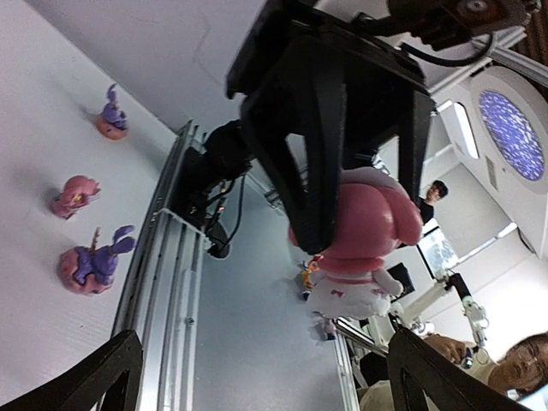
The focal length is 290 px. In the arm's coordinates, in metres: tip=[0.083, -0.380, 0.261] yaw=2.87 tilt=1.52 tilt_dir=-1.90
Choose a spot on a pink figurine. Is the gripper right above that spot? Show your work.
Pink figurine: pixel (379, 220)
Spot straight below the gripper: below the picture
Error right in the picture ≈ 0.001 m
Error up in the picture ≈ 0.029 m
Picture right, in the arm's axes = (cos(yaw), sin(yaw)) = (cos(2.87), sin(2.87)) = (-0.963, 0.268)
Picture up, in the arm's axes = (-sin(yaw), cos(yaw)) = (-0.268, -0.963)
Move = error right × picture right + error up × picture up = 0.001 × (-0.963, 0.268) + 0.029 × (-0.268, -0.963) = (-0.009, -0.028) m
Target = tip + move = (0.083, -0.380) + (-0.009, -0.028) = (0.074, -0.408) m
Length of the move = √((-0.009)² + (-0.028)²) = 0.029 m
Lined up (within 0.02 m)? 0.029 ≥ 0.02, so no
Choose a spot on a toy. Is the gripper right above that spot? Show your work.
Toy: pixel (88, 269)
Spot straight below the gripper: below the picture
Error right in the picture ≈ -0.048 m
Error up in the picture ≈ 0.139 m
Picture right, in the arm's axes = (cos(yaw), sin(yaw)) = (cos(2.87), sin(2.87)) = (-0.963, 0.268)
Picture up, in the arm's axes = (-sin(yaw), cos(yaw)) = (-0.268, -0.963)
Move = error right × picture right + error up × picture up = -0.048 × (-0.963, 0.268) + 0.139 × (-0.268, -0.963) = (0.009, -0.147) m
Target = tip + move = (0.083, -0.380) + (0.009, -0.147) = (0.092, -0.527) m
Length of the move = √(0.009² + (-0.147)²) = 0.147 m
Lined up (within 0.02 m)? 0.147 ≥ 0.02, so no
